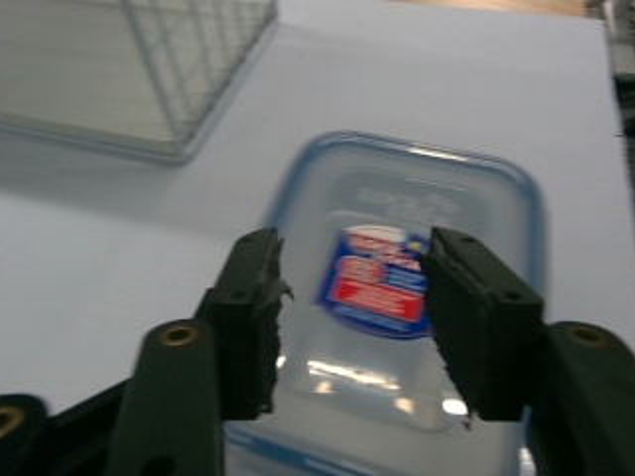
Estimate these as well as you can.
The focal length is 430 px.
Guess how far pixel (x=84, y=266) is from the lens. Give it in cm. Roughly is fine. About 21 cm.
Out of pixel (x=628, y=82) and pixel (x=544, y=282), which is closer in? Pixel (x=544, y=282).
Compare the depth of pixel (x=435, y=356) and pixel (x=558, y=203). Which is farther? Pixel (x=558, y=203).
Tell me if pixel (x=28, y=324) is farther away than pixel (x=423, y=427). Yes.
How far does pixel (x=544, y=282) sit from pixel (x=423, y=427) in cm? Roughly is fine. About 9 cm.
How far is pixel (x=628, y=82) away from pixel (x=84, y=266) in cm? Roughly is fine. About 152 cm.
